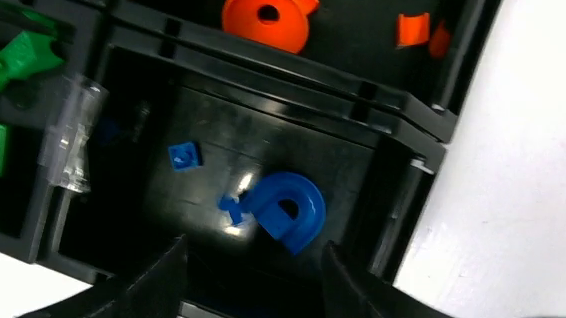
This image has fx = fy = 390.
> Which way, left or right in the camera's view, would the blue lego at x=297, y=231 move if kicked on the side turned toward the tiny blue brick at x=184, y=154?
right
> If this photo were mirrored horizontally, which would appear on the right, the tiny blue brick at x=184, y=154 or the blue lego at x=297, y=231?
the tiny blue brick
